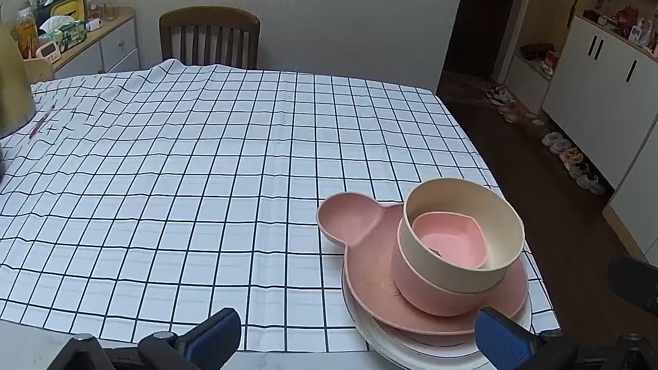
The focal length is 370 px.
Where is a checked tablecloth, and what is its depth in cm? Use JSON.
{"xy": [190, 190], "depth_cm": 46.0}
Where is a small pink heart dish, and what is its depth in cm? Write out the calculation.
Pixel: (449, 240)
Opposite edges: (415, 219), (486, 252)
Size in the image = sqrt((486 - 415)^2 + (252 - 219)^2) = 78 px
Physical size: about 7.6 cm
Distance = focal length * physical size / size in the image = 370 * 7.6 / 78 = 36.1 cm
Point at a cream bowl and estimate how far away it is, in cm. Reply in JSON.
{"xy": [462, 274], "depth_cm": 28.9}
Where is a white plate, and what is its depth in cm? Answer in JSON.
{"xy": [437, 366], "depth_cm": 31.3}
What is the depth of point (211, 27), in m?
1.19
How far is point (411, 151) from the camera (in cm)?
60.6
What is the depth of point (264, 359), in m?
0.31
